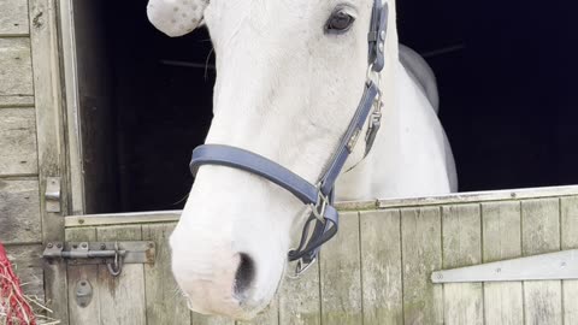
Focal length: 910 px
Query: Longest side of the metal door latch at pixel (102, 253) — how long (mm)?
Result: 270 mm
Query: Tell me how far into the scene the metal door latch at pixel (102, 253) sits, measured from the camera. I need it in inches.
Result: 87.2 in
